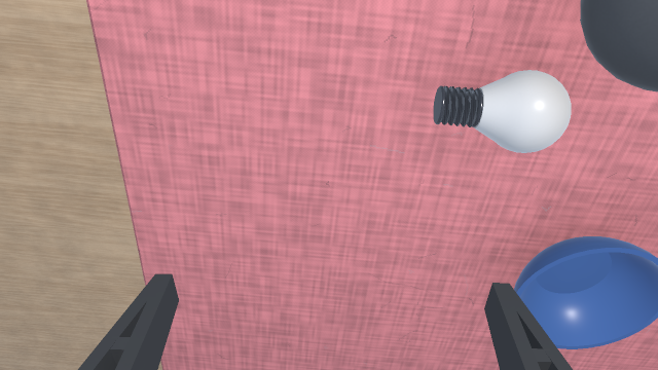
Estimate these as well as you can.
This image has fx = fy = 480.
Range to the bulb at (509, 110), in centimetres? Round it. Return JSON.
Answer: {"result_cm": 19}
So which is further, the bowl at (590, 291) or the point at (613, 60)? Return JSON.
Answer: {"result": "bowl at (590, 291)"}
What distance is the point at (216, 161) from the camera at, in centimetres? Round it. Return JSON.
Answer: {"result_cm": 25}
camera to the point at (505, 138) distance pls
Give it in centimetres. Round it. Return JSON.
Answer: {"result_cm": 20}
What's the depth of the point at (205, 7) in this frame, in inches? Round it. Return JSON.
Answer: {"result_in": 8}
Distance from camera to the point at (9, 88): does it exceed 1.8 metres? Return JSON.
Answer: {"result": false}
